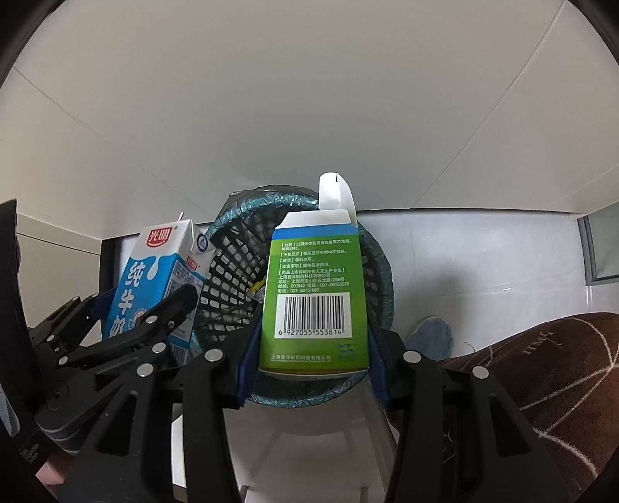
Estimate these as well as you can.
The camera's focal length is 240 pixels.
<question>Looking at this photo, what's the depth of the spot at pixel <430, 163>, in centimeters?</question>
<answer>roughly 26.4 cm</answer>
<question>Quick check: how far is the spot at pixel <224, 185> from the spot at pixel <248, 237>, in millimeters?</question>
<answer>roughly 96 mm</answer>
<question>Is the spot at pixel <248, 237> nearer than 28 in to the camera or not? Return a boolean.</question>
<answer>true</answer>
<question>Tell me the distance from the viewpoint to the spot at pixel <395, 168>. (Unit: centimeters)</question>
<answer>roughly 28.2 cm</answer>
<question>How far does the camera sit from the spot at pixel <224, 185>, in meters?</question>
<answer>roughly 0.304 m</answer>
